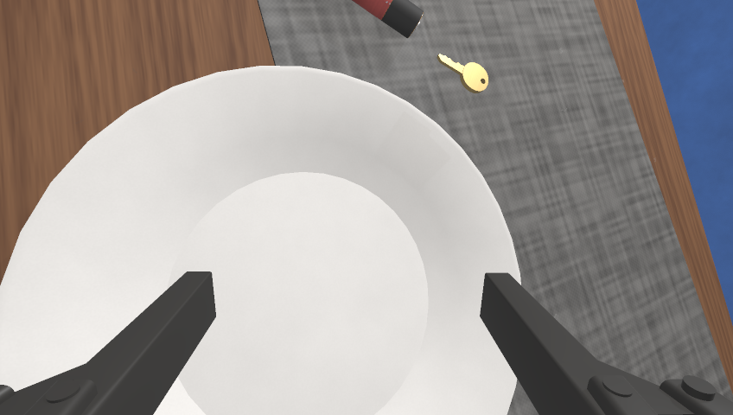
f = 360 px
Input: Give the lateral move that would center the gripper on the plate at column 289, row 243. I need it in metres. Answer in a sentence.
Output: Taken left-right from the claw, the plate at column 289, row 243 is located 0.032 m left.
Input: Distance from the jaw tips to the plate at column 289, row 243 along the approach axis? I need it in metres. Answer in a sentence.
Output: The fingertips would draw even with the plate at column 289, row 243 after a forward move of 0.071 m.
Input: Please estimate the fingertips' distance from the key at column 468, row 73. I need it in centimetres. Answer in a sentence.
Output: The key at column 468, row 73 lies roughly 19.2 cm from the fingertips.
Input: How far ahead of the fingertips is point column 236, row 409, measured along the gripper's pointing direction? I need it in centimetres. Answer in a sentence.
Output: The fingertips would draw even with point column 236, row 409 after a forward move of 3.2 cm.
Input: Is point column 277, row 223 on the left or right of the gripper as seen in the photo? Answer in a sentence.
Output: Relative to the gripper, point column 277, row 223 is on the left.
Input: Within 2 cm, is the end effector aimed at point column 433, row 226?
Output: no
